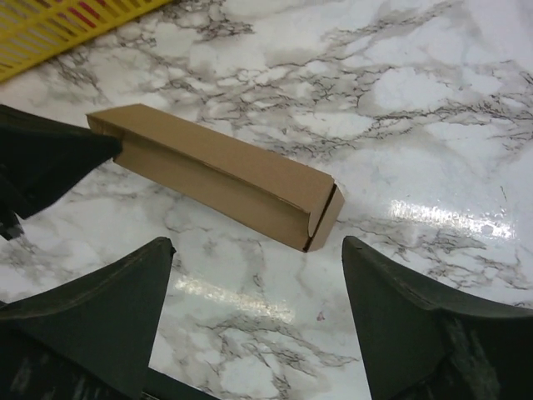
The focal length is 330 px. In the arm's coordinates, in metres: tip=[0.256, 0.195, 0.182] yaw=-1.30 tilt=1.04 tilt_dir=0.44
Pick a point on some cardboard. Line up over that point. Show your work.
Cardboard: at (284, 199)
Where the gripper would land: (290, 246)
Offset right in the image ≈ 0.003 m
Offset up in the image ≈ 0.027 m
Image right, in the arm's axes = (cos(yaw), sin(yaw)) = (cos(-1.30), sin(-1.30)) = (0.267, -0.964)
Image up, in the arm's axes = (-sin(yaw), cos(yaw)) = (0.964, 0.267)
Move = offset right * image right + offset up * image up = 0.003 * (0.267, -0.964) + 0.027 * (0.964, 0.267) = (0.027, 0.004) m
Target = tip + move = (0.256, 0.195) + (0.027, 0.004) = (0.283, 0.199) m
Length of the move = sqrt(0.027^2 + 0.004^2) = 0.027 m
Lined up to begin with (within 0.02 m)? 0.027 >= 0.02, so no
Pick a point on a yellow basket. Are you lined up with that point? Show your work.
Yellow basket: at (39, 29)
Where the gripper would land: (290, 246)
Offset right in the image ≈ -0.289 m
Offset up in the image ≈ 0.243 m
Image right, in the arm's axes = (cos(yaw), sin(yaw)) = (cos(-1.30), sin(-1.30)) = (0.267, -0.964)
Image up, in the arm's axes = (-sin(yaw), cos(yaw)) = (0.964, 0.267)
Move = offset right * image right + offset up * image up = -0.289 * (0.267, -0.964) + 0.243 * (0.964, 0.267) = (0.157, 0.343) m
Target = tip + move = (0.256, 0.195) + (0.157, 0.343) = (0.413, 0.538) m
Length of the move = sqrt(0.157^2 + 0.343^2) = 0.377 m
Lined up (within 0.02 m)? 0.377 >= 0.02, so no
